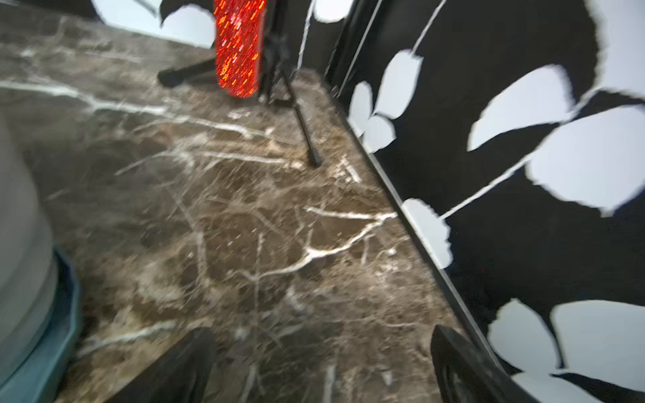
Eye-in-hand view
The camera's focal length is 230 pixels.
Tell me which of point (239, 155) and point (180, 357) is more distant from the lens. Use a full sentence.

Of point (239, 155) and point (180, 357), the more remote from the camera is point (239, 155).

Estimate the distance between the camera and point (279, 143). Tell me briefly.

Point (279, 143) lies at roughly 10.5in from the camera.

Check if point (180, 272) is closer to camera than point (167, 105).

Yes.

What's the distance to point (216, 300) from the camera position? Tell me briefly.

The camera's distance to point (216, 300) comes out to 6.1in.

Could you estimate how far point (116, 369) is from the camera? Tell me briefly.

Point (116, 369) has a depth from the camera of 4.7in.

